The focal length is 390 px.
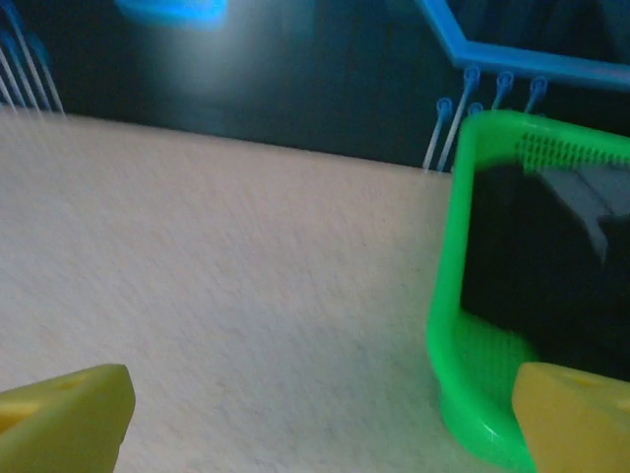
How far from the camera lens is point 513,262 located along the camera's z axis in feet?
1.058

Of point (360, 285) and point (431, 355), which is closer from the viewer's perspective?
point (431, 355)

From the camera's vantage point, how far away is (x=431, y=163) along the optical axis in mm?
501

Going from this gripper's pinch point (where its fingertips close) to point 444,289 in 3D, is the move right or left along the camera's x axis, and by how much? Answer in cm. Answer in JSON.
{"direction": "right", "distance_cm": 7.5}

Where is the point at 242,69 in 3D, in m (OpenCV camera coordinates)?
(-0.087, -0.201, 0.452)

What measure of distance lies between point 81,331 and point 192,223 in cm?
14.2

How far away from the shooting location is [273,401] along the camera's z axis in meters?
0.269

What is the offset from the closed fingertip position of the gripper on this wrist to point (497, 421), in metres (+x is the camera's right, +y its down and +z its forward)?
(0.082, 0.048, 0.082)

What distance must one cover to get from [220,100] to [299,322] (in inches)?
12.24

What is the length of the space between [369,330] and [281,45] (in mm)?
323

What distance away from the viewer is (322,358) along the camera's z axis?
296 millimetres

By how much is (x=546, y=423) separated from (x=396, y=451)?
19.9 centimetres

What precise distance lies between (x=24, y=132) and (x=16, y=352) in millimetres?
336

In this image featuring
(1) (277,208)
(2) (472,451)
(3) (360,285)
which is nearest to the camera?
(2) (472,451)

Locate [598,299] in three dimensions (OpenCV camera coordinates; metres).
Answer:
(0.230, 0.048, 0.310)

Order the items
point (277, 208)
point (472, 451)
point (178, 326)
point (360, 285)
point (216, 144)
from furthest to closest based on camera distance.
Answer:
point (216, 144) → point (277, 208) → point (360, 285) → point (178, 326) → point (472, 451)

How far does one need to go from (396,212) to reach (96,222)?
312mm

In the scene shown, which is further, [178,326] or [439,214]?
[439,214]

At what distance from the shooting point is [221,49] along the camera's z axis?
44.0 cm

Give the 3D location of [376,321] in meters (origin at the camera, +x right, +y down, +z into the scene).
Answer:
(0.050, 0.068, 0.325)

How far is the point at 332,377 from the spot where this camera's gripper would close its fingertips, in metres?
0.204

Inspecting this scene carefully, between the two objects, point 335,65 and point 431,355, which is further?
point 335,65

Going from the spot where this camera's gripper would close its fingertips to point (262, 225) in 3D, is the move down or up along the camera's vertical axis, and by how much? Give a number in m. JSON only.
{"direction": "up", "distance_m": 0.050}

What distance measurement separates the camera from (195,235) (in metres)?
0.379

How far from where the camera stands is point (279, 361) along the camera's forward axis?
29.2 centimetres

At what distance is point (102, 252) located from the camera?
35.3 centimetres

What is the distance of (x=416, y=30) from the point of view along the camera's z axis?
0.401 metres
